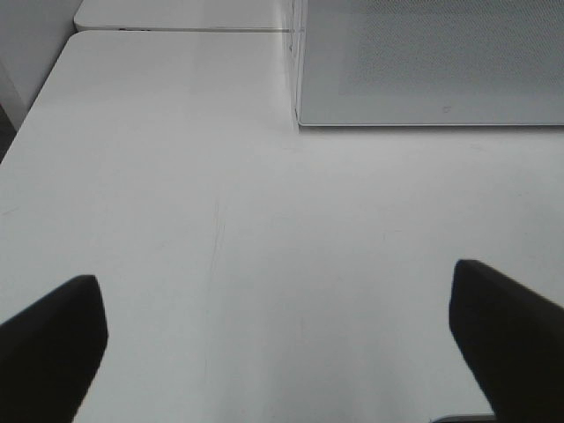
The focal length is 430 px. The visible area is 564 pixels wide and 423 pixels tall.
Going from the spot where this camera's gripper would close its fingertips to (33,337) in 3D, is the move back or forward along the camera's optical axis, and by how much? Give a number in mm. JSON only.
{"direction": "back", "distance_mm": 32}

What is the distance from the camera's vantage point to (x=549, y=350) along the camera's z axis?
0.082 m

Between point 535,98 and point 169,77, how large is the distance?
1.529 feet

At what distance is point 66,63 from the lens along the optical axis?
0.628 m

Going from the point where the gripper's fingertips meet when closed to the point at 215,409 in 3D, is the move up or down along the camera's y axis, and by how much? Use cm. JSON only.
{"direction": "down", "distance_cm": 13.4}

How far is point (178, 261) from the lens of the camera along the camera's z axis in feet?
1.372

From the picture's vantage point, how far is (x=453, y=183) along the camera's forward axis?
48.7cm

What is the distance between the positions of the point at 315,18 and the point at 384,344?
308 mm

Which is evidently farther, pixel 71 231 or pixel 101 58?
pixel 101 58

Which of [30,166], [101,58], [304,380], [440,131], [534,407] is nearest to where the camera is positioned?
[534,407]

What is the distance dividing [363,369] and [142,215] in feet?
0.858

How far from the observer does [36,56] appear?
1.898 feet

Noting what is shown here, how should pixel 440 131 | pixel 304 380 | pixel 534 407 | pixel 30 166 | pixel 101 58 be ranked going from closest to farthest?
pixel 534 407, pixel 304 380, pixel 30 166, pixel 440 131, pixel 101 58

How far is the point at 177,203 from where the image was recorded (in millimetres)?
465

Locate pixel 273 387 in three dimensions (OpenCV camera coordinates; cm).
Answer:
(-0.5, 15.4, 34.5)

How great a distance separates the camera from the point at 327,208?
46.3 centimetres

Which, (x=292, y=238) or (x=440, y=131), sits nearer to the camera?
(x=292, y=238)

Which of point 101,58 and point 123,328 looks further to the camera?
point 101,58

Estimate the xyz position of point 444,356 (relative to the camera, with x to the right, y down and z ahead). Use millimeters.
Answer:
(136, 136, 364)

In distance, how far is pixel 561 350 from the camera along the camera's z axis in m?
0.079

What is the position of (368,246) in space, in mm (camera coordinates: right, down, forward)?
(88, 54, 433)

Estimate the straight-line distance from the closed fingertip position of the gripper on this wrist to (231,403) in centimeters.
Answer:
25.6

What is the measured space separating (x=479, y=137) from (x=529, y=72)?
87 mm

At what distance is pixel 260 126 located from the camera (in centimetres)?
54.7

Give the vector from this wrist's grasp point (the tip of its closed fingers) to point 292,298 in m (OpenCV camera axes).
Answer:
(0.011, 0.064, 0.274)

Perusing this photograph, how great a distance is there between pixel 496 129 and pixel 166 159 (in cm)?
40.5

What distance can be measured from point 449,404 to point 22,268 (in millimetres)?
389
